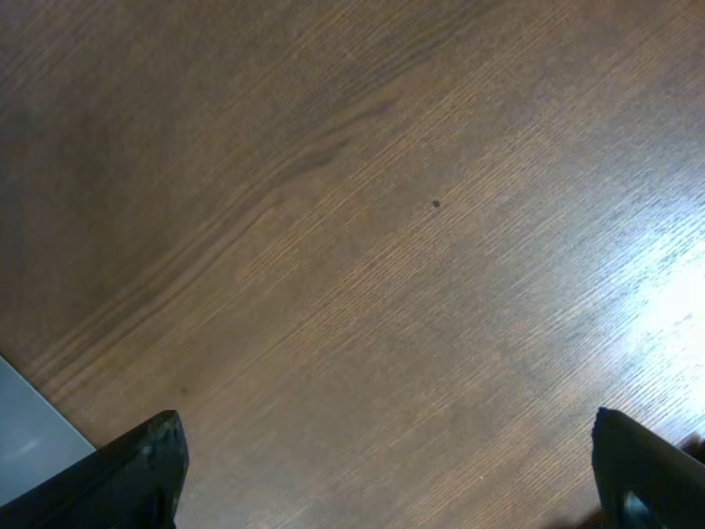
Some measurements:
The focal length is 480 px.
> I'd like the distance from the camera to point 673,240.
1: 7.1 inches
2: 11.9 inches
2
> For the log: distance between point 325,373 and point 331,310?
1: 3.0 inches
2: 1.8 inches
2
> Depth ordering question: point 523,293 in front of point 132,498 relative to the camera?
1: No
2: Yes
1
